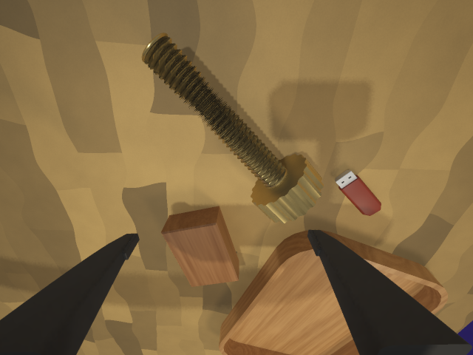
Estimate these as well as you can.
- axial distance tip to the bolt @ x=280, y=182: 1.7 centimetres
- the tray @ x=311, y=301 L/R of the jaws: Right
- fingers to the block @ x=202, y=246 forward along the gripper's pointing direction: 3.0 centimetres
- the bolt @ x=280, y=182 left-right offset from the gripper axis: Right by 3.8 centimetres
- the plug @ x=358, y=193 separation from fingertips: 11.7 centimetres
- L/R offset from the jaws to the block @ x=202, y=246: Left by 2.0 centimetres
